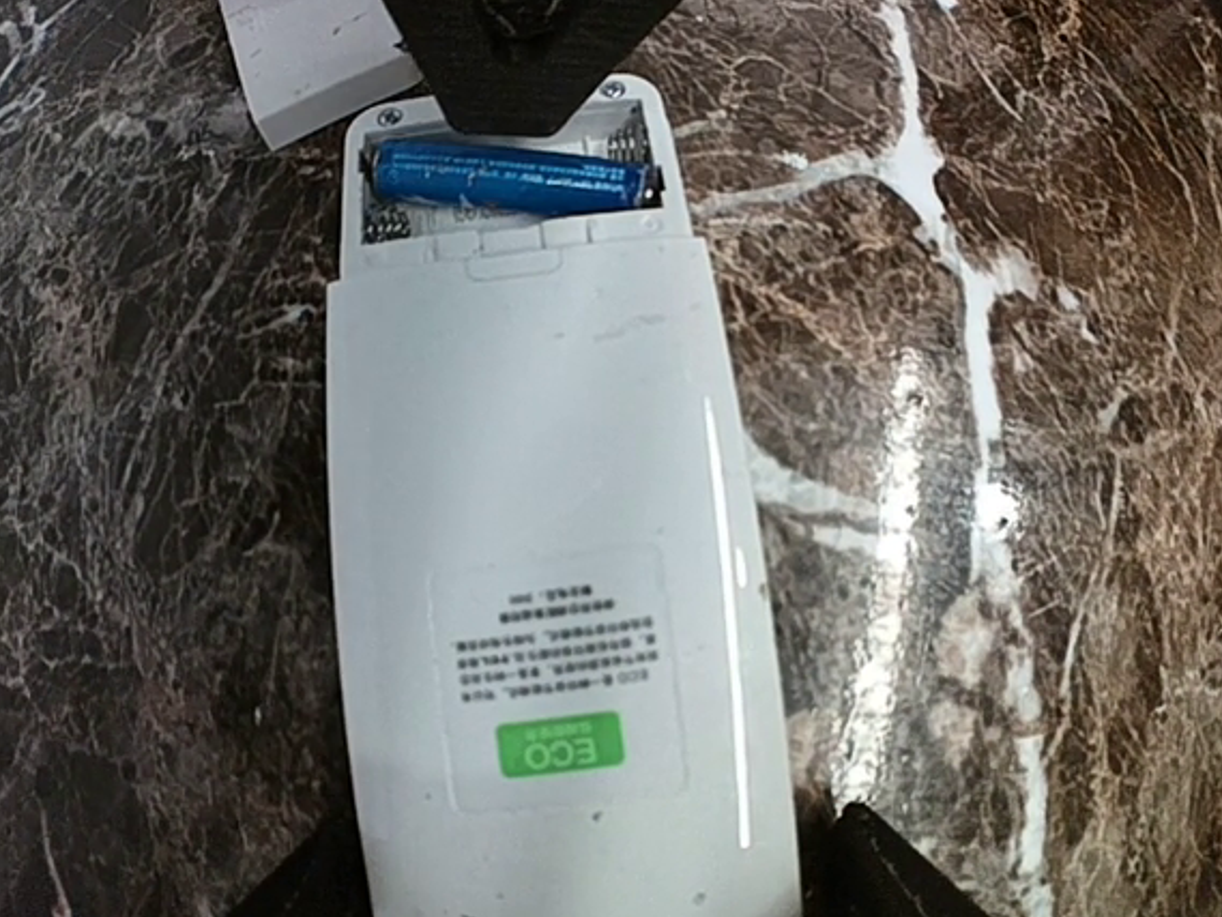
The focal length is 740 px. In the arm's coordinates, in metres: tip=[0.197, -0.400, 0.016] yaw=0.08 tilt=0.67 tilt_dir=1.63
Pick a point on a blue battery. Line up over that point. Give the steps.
Blue battery: at (413, 170)
Where the gripper would land: (600, 852)
Offset right in the picture ≈ -0.026 m
Offset up in the picture ≈ 0.099 m
Picture right, in the arm's axes = (cos(yaw), sin(yaw)) = (cos(0.08), sin(0.08)) = (0.997, 0.080)
Picture up, in the arm's axes = (-sin(yaw), cos(yaw)) = (-0.080, 0.997)
Move = offset right × picture right + offset up × picture up = -0.026 × (0.997, 0.080) + 0.099 × (-0.080, 0.997) = (-0.034, 0.097) m
New position = tip + move = (0.197, -0.400) + (-0.034, 0.097) = (0.163, -0.303) m
Length of the move = √((-0.034)² + 0.097²) = 0.103 m
Lined up already (within 0.02 m)? 0.103 ≥ 0.02, so no
